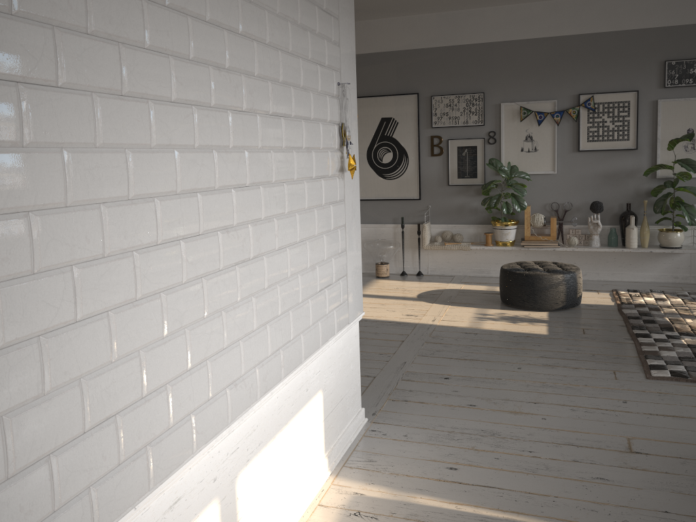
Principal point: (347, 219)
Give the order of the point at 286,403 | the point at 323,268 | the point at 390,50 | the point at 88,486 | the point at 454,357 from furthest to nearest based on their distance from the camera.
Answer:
the point at 390,50 → the point at 454,357 → the point at 323,268 → the point at 286,403 → the point at 88,486

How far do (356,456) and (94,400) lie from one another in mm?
1803

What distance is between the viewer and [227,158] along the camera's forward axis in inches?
71.4

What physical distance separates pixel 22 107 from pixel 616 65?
6.32m

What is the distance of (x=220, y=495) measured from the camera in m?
1.83

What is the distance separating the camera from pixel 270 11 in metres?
2.11

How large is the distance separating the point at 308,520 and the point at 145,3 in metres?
1.94

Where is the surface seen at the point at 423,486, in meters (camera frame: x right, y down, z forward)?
(0.32, 1.13, 2.55)

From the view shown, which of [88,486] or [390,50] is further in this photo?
[390,50]

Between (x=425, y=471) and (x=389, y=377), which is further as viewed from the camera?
(x=389, y=377)

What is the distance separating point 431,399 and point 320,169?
1.65 m

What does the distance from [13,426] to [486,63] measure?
6337 mm

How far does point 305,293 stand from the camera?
2394 mm

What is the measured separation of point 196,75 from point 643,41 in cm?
585

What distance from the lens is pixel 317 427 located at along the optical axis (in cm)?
259

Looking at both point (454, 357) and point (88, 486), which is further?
point (454, 357)

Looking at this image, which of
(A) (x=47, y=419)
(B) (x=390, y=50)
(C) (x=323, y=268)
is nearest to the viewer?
(A) (x=47, y=419)

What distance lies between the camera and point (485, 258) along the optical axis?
272 inches

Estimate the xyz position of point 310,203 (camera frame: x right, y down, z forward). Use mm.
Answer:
(-153, -66, 2439)

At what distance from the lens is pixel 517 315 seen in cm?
519

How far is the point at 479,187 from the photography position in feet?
22.4

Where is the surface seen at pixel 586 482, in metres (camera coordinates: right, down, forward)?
(1.01, 1.11, 2.55)

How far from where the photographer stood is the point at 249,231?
6.39 ft
